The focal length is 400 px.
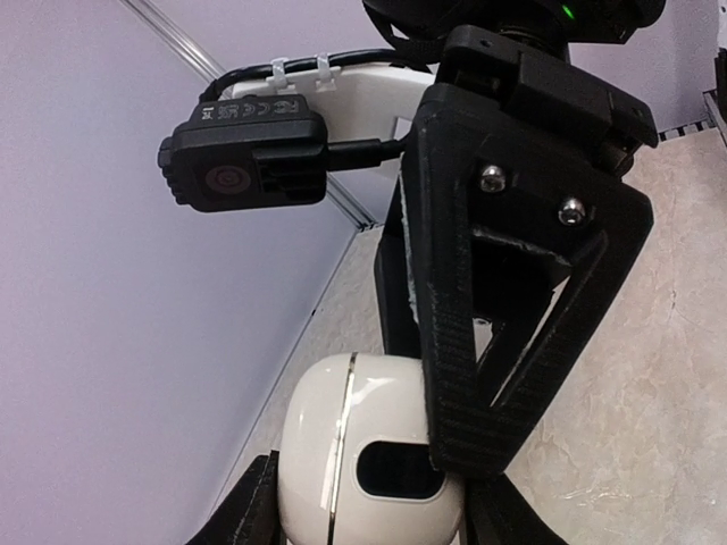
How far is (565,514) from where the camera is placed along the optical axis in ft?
0.814

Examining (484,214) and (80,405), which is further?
(80,405)

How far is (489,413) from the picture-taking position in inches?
3.03

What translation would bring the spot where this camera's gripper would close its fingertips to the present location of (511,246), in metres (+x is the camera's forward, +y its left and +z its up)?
(0.006, -0.037, 0.058)

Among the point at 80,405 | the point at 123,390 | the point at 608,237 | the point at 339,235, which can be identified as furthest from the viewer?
the point at 339,235

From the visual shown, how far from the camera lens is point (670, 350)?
0.878ft

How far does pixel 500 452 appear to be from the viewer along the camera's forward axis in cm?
7.5

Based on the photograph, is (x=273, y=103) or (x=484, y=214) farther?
(x=273, y=103)

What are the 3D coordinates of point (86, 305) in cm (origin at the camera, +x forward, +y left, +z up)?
(52.5, 43.6, -5.2)

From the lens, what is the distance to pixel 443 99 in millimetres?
89

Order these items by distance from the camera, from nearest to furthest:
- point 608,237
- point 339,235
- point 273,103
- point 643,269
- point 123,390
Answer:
point 608,237, point 273,103, point 643,269, point 123,390, point 339,235

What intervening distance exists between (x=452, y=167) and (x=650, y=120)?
0.062m

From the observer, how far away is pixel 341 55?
116mm

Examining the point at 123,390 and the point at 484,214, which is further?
the point at 123,390

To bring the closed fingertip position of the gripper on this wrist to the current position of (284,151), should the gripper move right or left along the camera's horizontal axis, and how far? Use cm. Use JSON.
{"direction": "left", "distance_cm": 2.5}

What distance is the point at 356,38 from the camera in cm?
56.2

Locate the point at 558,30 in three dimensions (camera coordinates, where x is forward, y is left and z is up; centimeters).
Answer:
(14.3, -8.7, 10.9)

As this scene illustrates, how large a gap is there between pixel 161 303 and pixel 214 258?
0.419 ft

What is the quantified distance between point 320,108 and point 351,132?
0.014 m

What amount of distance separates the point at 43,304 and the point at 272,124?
0.600 meters

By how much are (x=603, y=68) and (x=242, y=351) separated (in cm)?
74.0

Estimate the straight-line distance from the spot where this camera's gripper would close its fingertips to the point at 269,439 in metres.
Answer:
0.560

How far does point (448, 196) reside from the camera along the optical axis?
0.084m

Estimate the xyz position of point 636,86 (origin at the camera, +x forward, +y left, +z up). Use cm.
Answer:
(42.6, -37.8, 25.9)

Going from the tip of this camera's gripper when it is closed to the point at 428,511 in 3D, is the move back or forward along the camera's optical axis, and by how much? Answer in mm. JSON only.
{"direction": "back", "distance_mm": 21}

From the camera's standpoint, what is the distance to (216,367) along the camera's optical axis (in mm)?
657

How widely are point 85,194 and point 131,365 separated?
0.290 metres
